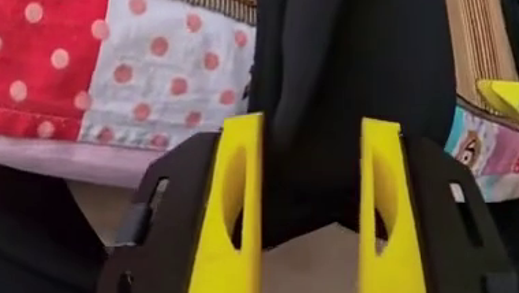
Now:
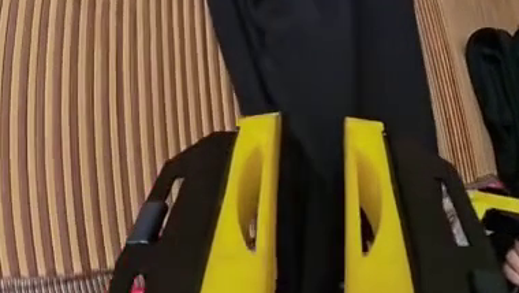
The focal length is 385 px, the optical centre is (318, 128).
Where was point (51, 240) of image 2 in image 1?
out of view
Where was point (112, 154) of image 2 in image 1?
out of view
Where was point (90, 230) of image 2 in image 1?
out of view
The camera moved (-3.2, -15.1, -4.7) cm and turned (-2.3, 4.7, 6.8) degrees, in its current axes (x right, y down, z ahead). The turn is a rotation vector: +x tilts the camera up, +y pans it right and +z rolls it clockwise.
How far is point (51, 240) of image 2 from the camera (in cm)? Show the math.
Same point in image 1: out of view, so can't triangulate
Depth ~ 16.0 cm
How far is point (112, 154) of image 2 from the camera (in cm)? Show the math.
Same point in image 1: out of view, so can't triangulate
Depth ~ 19.4 cm
